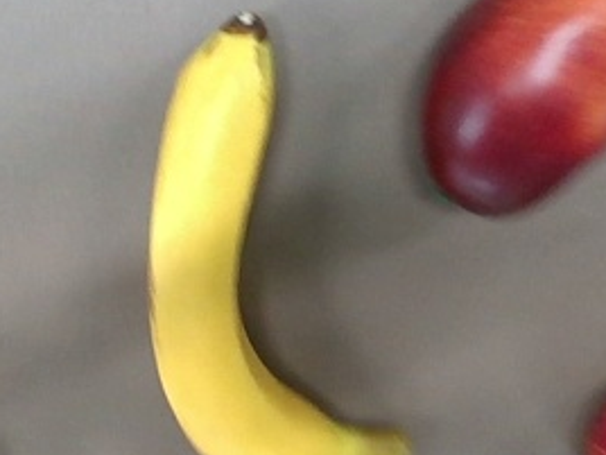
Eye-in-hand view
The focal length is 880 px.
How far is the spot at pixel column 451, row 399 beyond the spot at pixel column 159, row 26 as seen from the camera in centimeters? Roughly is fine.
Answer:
6
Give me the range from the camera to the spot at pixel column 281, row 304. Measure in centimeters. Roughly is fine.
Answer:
35
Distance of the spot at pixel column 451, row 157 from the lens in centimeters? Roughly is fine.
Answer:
29
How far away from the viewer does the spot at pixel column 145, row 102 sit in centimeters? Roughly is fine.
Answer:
32
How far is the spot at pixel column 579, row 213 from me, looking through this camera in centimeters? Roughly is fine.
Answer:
35
